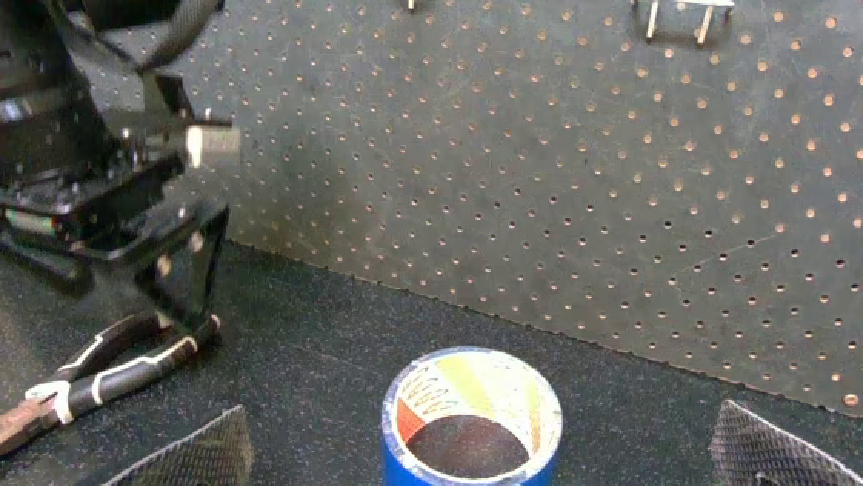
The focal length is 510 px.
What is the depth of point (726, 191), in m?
0.315
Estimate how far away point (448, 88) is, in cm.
35.0
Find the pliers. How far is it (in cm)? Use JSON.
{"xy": [83, 383], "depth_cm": 28.1}
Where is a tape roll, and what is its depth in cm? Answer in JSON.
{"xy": [471, 416], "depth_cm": 30.7}
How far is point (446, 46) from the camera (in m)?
0.340
